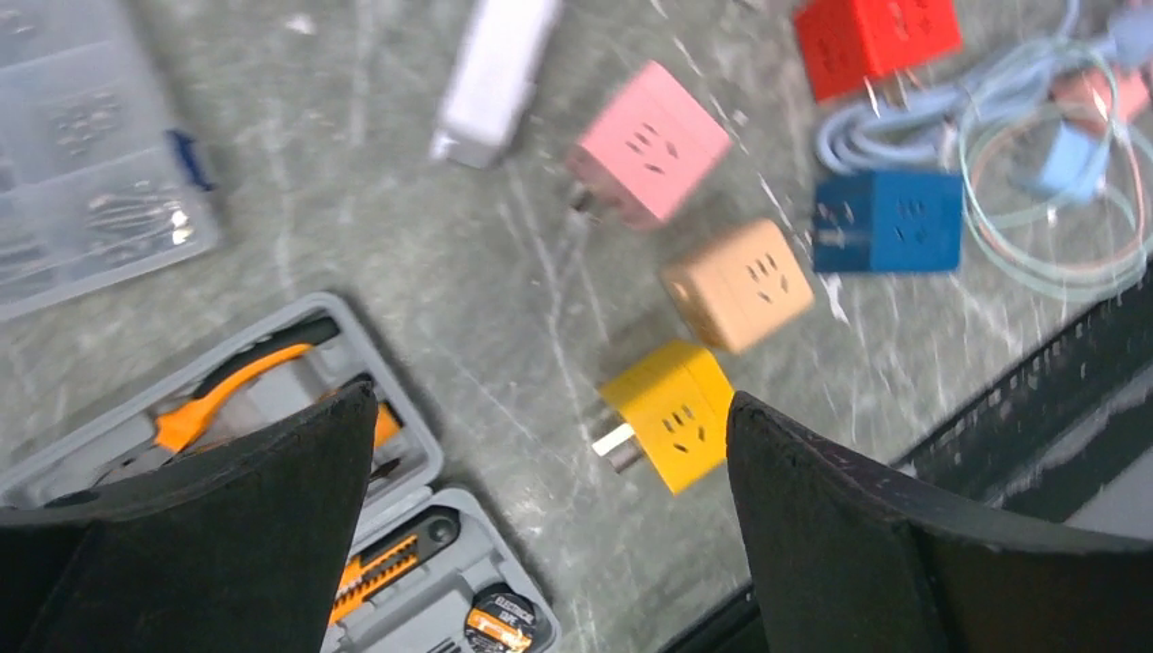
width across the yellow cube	5.8 centimeters.
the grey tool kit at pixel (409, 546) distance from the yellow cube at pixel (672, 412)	16.6 centimeters.
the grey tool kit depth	33.0 centimeters.
